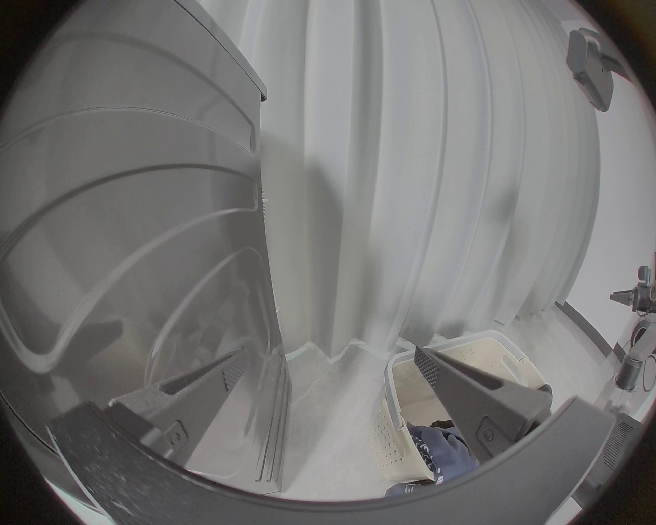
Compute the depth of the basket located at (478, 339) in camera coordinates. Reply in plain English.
The basket located at (478, 339) lies at roughly 364 mm from the camera.
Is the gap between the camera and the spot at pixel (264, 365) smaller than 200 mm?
no
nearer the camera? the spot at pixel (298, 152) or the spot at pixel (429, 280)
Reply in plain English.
Comparing how far the spot at pixel (298, 152) and the spot at pixel (429, 280) are from the camera, the nearer is the spot at pixel (298, 152).
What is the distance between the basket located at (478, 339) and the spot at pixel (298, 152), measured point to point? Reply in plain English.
The Euclidean distance from the basket located at (478, 339) to the spot at pixel (298, 152) measures 697 mm.
